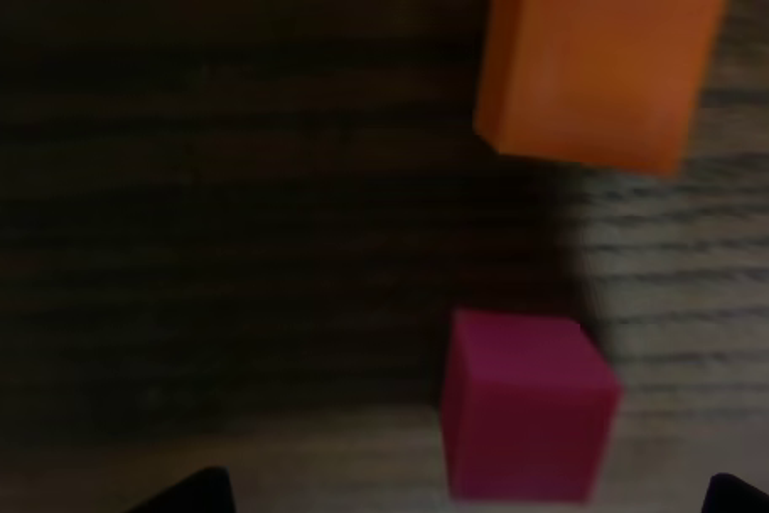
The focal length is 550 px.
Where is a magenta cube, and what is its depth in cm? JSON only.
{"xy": [527, 405], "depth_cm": 8.7}
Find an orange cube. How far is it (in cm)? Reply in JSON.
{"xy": [599, 76], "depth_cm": 6.8}
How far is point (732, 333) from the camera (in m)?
0.118
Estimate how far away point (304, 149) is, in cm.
9.3
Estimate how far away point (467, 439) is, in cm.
8.9
